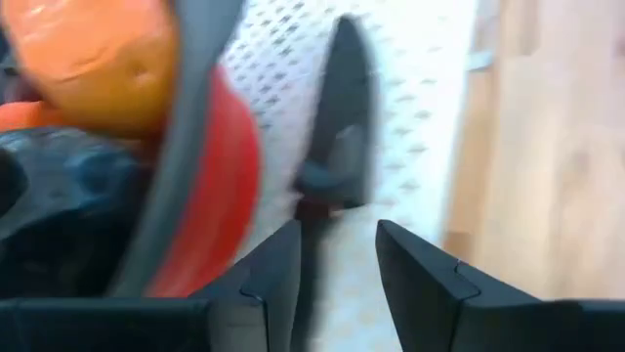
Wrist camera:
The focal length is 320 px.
The gap from the gripper tips to the knife at (336, 116) is around 2.2 inches.
